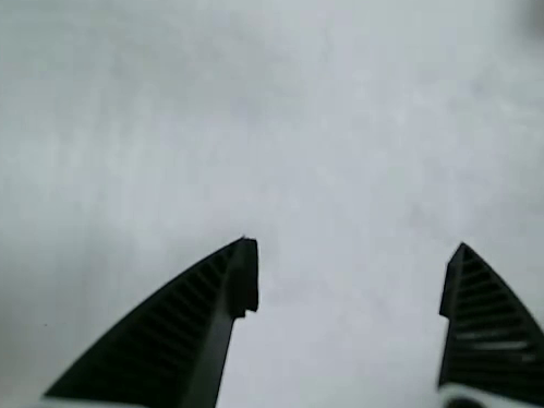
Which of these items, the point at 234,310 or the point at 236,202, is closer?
the point at 234,310

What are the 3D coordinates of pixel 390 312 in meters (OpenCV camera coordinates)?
(0.049, 0.045, 0.207)

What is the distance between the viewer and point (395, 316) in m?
0.208

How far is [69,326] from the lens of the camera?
21.0cm

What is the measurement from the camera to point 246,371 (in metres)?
0.218

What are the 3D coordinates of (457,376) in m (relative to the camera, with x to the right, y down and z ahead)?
(0.031, 0.028, 0.083)

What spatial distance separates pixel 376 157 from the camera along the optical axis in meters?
0.184

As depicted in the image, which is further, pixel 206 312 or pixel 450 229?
pixel 450 229

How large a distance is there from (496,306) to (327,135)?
95 mm

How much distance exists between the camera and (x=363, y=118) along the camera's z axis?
178mm

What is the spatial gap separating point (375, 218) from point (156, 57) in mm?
101

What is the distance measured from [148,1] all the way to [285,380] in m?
0.162

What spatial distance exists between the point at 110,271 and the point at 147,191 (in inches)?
1.50

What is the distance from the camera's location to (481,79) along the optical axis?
0.173 metres

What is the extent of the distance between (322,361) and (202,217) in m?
0.082

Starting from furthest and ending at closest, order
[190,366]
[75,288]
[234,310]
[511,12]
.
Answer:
[75,288] → [511,12] → [234,310] → [190,366]

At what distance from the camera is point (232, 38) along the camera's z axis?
169mm

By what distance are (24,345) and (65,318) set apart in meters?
0.023

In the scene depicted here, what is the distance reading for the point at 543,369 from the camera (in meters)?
0.085

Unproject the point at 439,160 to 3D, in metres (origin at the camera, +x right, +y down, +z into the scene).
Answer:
(0.063, -0.016, 0.184)

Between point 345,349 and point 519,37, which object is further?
point 345,349

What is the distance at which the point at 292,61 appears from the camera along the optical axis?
17.1cm

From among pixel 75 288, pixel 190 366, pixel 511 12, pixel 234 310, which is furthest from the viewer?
pixel 75 288
